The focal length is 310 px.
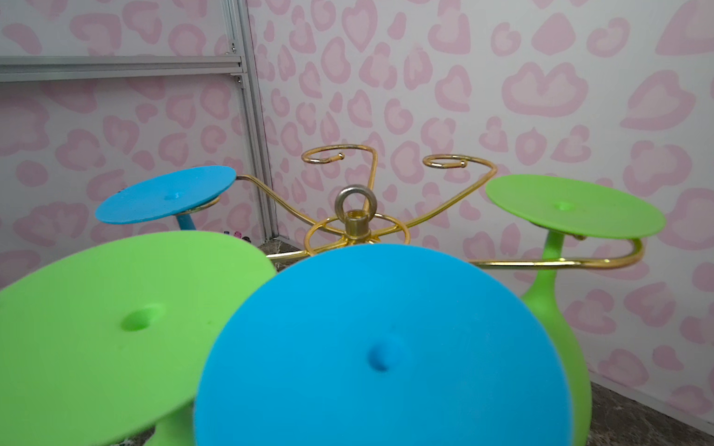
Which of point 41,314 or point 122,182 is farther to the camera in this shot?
point 122,182

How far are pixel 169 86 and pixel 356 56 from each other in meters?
0.364

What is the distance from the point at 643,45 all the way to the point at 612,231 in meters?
0.354

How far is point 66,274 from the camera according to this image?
0.334 ft

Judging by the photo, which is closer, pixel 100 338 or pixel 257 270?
pixel 100 338

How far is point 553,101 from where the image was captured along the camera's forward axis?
1.279ft

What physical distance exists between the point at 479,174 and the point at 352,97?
0.269 m

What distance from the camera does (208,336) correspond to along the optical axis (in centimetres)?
8.2

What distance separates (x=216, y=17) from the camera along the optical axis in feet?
2.123

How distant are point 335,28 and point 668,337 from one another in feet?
2.211

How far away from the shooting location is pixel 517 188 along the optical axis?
0.157 m

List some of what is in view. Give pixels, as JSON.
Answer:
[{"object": "wine glass rack", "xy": [354, 220]}]

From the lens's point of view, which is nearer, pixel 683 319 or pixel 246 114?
pixel 683 319

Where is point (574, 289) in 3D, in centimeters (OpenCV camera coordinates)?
(32.8, 9.3, 44.8)

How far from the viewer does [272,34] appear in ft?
2.111

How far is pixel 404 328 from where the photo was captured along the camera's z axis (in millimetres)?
71

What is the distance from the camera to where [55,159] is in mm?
528

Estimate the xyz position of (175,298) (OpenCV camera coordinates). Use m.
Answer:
(-0.052, 0.020, 0.095)
